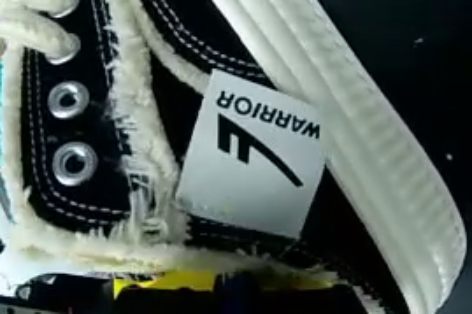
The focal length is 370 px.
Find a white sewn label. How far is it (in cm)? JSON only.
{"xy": [255, 153], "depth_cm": 9.0}
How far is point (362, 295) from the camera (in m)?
0.085
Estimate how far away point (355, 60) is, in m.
0.110
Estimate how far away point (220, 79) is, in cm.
9.3
